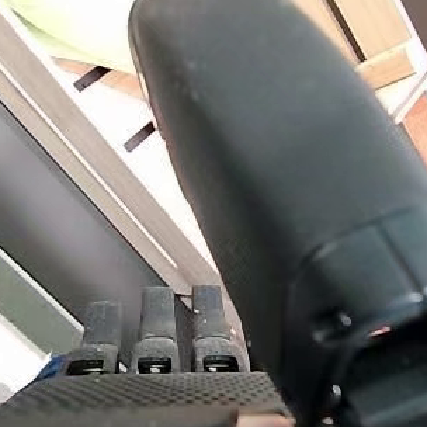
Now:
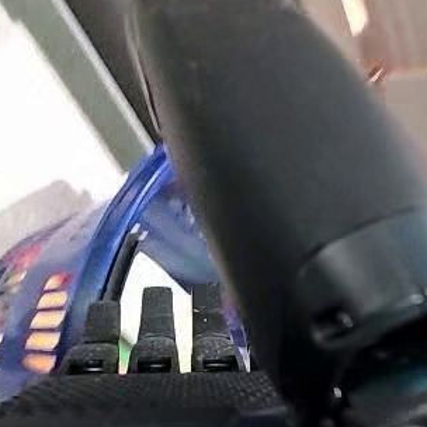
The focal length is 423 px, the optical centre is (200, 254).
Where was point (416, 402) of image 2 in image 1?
on the gripper
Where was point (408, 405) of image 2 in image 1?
on the gripper
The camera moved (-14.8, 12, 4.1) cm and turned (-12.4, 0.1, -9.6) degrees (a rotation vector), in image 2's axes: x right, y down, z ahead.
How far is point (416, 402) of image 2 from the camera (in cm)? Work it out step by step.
Match in image 1: it moves with the camera, so can't triangulate
Depth ≈ 5.5 cm
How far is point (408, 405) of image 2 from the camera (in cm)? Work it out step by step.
Match in image 1: it moves with the camera, so can't triangulate
Depth ≈ 5.5 cm
